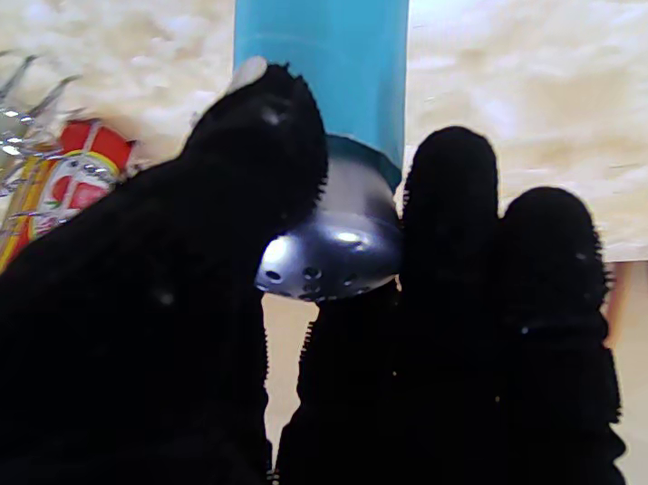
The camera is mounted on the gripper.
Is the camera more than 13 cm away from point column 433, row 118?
yes
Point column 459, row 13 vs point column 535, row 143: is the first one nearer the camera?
yes
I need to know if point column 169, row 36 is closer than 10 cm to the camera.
no
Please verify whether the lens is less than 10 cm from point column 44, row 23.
no
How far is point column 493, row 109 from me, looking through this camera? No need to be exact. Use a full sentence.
The z-distance from the camera to point column 493, row 109 is 25 cm.
